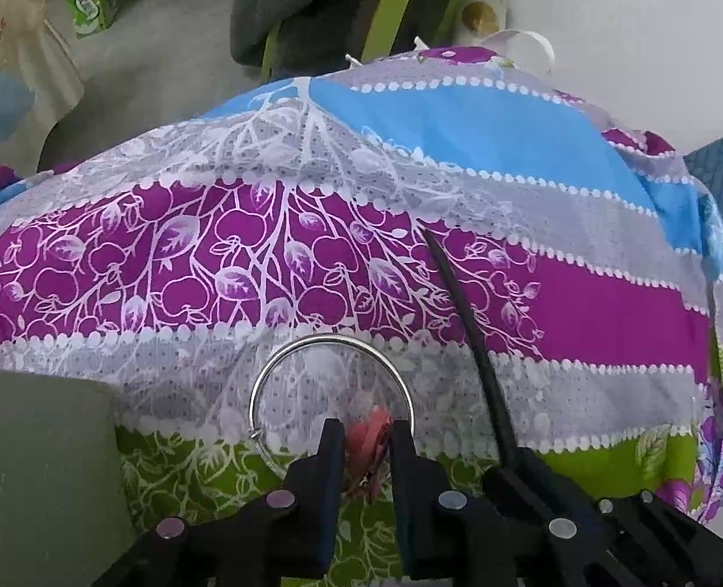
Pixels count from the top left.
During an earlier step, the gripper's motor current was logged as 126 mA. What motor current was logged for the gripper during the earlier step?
The logged motor current was 126 mA.
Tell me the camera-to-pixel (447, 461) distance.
5.7 inches
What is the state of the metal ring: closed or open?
Closed.
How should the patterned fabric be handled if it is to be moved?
Grasp it gently by an edge and lift it slowly so that it does not snag or tear.
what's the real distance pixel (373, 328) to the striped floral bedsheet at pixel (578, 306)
5.2 inches
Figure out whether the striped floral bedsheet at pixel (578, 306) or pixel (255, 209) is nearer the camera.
pixel (255, 209)
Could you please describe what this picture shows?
A black gripper holds a reddish item near a metal ring above a patterned fabric with purple, blue, grey and green bands, while a thin black rod extends over the fabric at the right.
